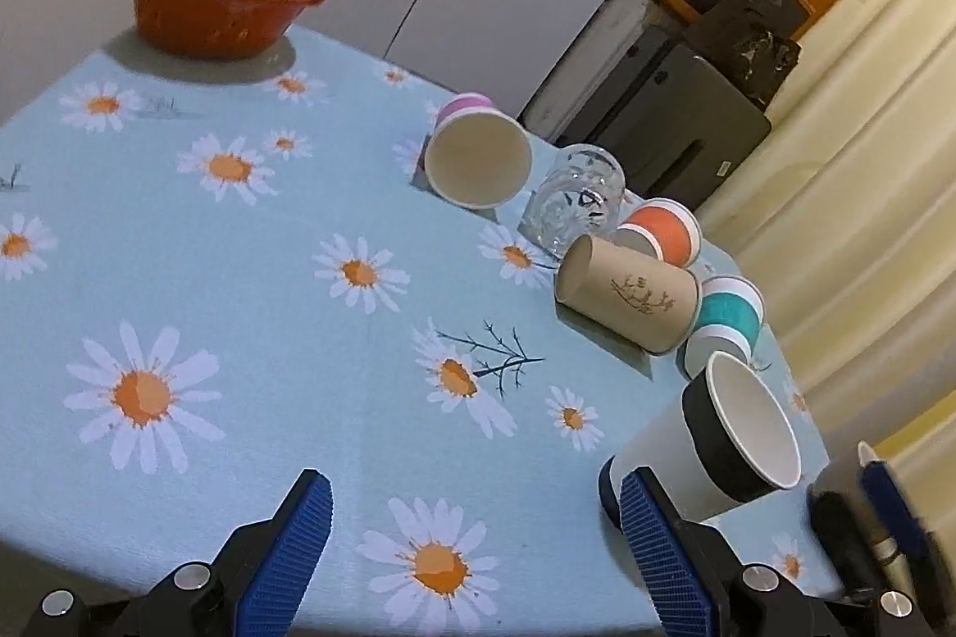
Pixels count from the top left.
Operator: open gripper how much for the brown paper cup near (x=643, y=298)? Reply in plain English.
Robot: Looks like 2.2 in.
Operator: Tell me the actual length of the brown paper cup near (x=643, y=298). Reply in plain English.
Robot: Around 4.0 in, longest side.
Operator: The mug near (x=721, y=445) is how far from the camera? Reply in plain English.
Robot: Depth: 7.7 in.
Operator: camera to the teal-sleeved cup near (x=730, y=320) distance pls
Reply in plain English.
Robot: 14.7 in, roughly.
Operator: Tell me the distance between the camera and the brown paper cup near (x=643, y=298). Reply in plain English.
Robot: I'd say 12.7 in.
